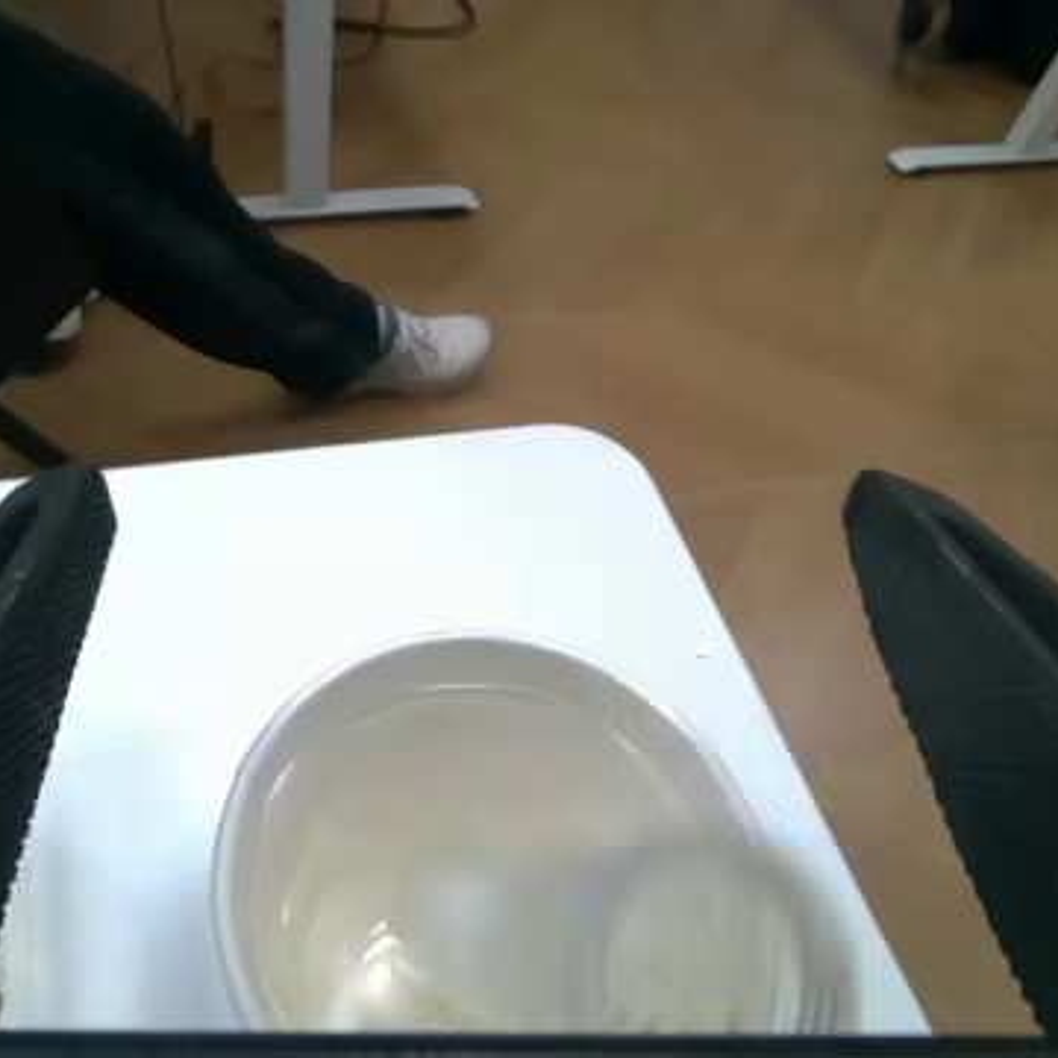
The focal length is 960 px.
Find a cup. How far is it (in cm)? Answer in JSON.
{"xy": [474, 653], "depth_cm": 15.0}
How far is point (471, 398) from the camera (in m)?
1.361
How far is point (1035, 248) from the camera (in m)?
1.757
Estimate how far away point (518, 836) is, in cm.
13.9
